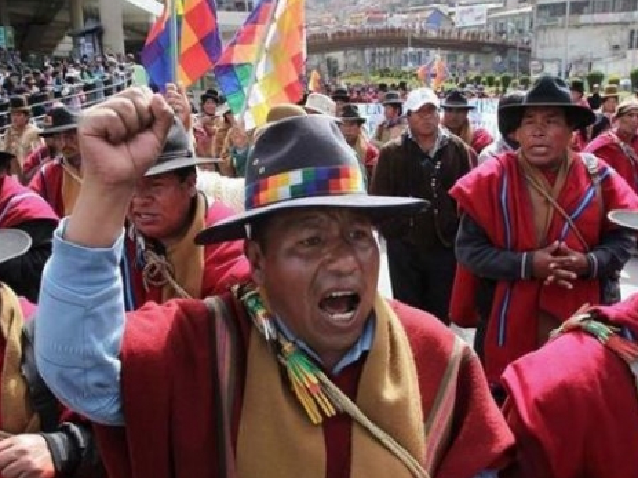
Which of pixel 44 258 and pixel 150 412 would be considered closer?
pixel 150 412

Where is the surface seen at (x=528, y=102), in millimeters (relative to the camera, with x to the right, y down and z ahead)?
(1011, -659, 3425)

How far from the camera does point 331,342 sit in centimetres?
164

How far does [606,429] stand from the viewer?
1770 mm

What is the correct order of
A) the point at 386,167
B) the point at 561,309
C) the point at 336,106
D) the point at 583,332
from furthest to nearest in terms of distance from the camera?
the point at 336,106
the point at 386,167
the point at 561,309
the point at 583,332

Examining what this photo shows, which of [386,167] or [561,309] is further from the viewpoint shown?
[386,167]

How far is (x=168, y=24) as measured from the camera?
577 centimetres

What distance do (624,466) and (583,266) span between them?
4.96 feet

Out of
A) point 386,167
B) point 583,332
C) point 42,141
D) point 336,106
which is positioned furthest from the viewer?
point 336,106

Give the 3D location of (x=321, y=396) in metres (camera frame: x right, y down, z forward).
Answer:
(0.01, 0.35, 1.60)

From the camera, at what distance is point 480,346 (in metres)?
3.64

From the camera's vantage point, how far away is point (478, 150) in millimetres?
7437

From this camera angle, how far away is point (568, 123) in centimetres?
339

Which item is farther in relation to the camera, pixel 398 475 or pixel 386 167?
pixel 386 167

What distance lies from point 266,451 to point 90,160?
73cm

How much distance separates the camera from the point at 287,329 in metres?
1.68

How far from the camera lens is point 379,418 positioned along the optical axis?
160 centimetres

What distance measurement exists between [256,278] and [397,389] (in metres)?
0.43

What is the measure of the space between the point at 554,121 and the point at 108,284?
255 centimetres

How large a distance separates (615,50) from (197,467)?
84716 millimetres

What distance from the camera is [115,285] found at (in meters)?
1.46

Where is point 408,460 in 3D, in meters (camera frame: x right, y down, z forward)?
(0.20, 0.49, 1.58)

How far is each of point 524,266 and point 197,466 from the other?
6.71 ft
